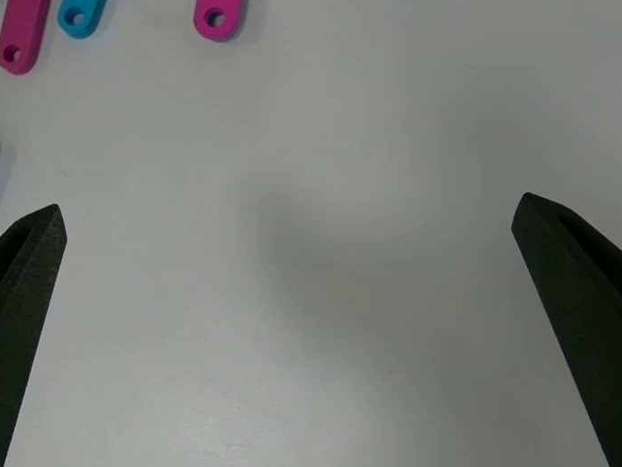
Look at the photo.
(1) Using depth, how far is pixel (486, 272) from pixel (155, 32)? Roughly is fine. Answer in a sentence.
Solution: The distance separating pixel (486, 272) and pixel (155, 32) is roughly 184 mm.
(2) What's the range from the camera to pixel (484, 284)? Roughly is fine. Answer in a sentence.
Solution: The camera is separated from pixel (484, 284) by 249 mm.
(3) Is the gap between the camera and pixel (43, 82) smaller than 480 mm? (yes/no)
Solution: yes
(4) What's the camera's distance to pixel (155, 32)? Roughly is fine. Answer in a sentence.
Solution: From where the picture was taken, pixel (155, 32) is about 272 mm away.
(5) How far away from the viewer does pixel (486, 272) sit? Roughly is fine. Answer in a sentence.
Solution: In this image, the depth of pixel (486, 272) is roughly 249 mm.
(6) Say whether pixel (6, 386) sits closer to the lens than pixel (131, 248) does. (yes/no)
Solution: yes
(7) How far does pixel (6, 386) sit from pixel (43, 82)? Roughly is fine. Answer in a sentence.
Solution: The estimated distance from pixel (6, 386) to pixel (43, 82) is 223 mm.
